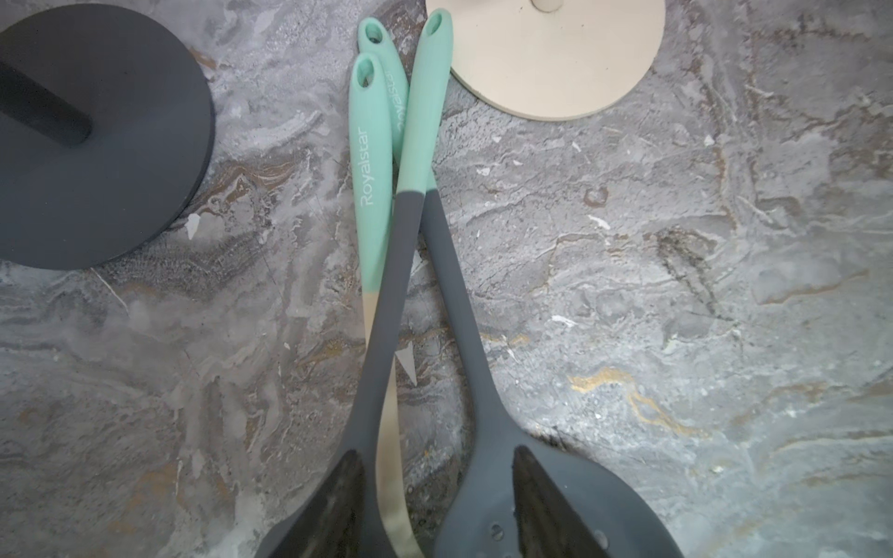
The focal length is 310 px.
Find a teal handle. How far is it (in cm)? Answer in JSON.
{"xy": [367, 107], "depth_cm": 14.7}
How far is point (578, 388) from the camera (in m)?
0.159
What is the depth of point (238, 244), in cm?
16.3
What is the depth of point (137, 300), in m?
0.158
